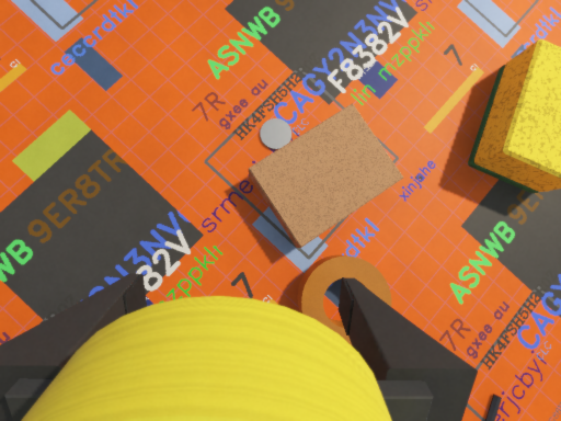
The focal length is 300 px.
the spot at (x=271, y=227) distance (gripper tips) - 3 inches.
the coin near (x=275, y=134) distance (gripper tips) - 5 inches.
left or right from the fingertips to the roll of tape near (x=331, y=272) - Right.
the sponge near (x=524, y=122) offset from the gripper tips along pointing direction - 3 inches.
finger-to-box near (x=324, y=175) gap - 4 inches.
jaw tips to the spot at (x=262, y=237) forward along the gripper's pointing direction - 3 inches.
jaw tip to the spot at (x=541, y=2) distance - 13 inches.
